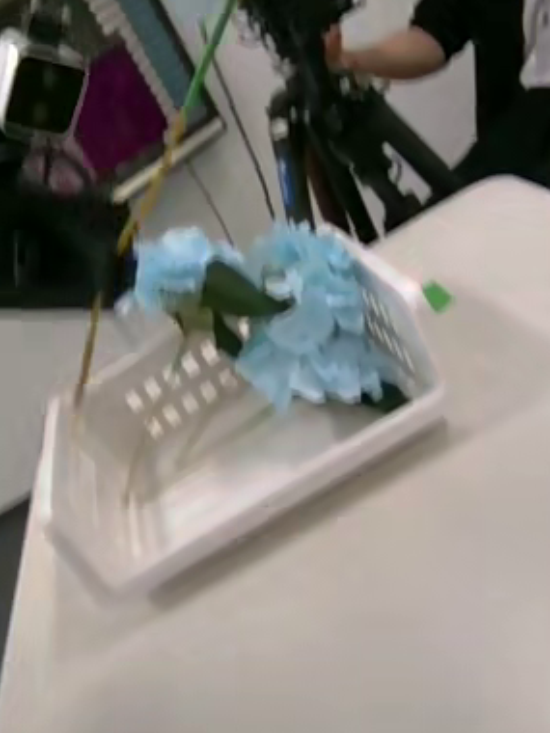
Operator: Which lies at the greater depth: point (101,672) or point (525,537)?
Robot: Point (101,672).
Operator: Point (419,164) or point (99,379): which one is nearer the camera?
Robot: Point (99,379).
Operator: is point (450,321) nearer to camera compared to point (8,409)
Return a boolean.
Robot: True
